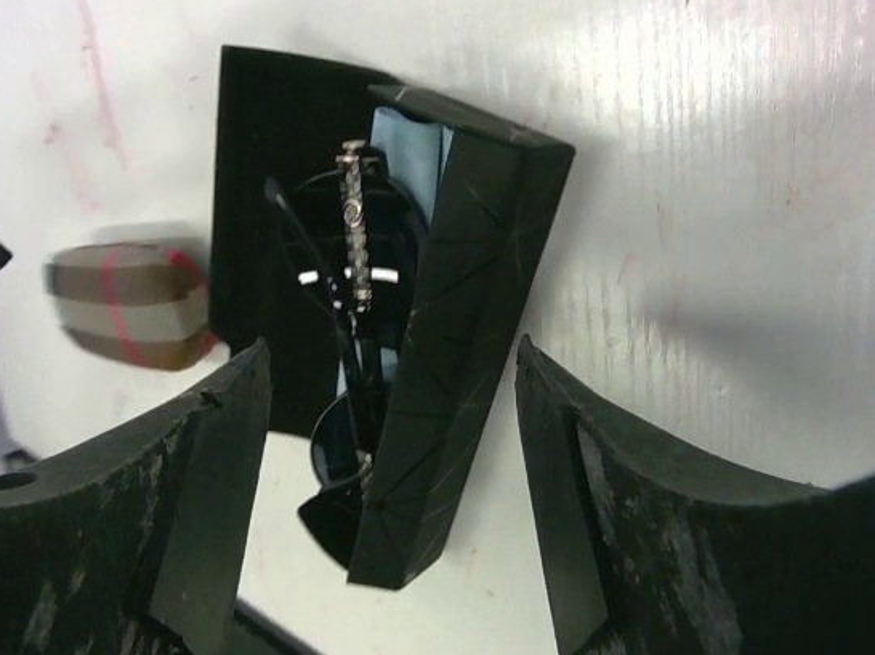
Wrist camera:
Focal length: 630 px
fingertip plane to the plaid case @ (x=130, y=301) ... 9.7 centimeters
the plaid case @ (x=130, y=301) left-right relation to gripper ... left
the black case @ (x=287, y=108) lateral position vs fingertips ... left: 3.4 centimeters
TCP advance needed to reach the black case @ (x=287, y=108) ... 8.9 centimeters
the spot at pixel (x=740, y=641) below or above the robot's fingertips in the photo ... below
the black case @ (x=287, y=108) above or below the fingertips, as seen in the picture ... above
